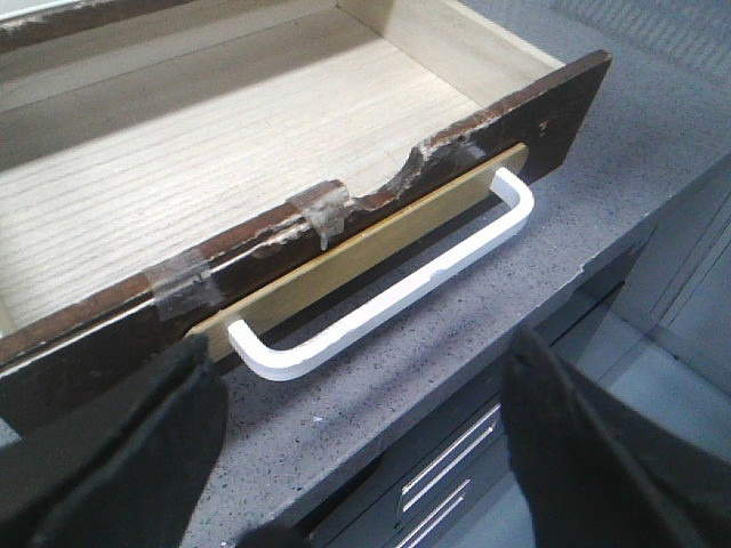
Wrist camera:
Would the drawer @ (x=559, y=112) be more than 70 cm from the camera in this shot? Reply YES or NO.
NO

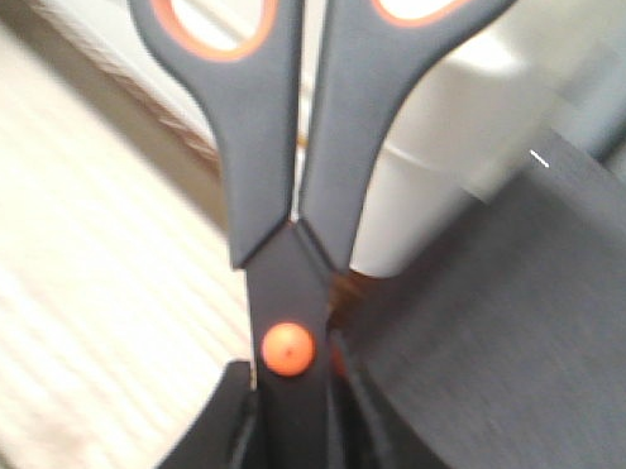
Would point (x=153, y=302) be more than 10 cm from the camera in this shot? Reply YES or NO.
YES

